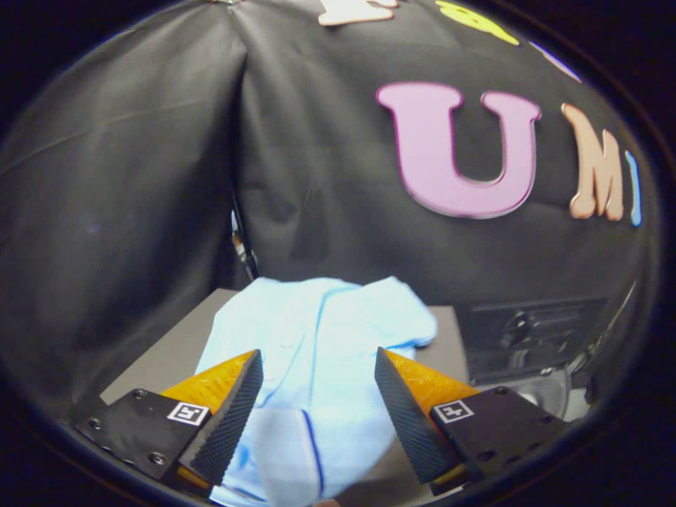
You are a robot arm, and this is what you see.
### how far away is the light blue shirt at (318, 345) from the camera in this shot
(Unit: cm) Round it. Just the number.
21

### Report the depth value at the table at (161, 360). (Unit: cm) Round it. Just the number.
17

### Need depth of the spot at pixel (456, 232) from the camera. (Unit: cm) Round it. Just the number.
41

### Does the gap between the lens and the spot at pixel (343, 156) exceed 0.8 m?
nope

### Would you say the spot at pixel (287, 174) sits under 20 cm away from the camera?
nope

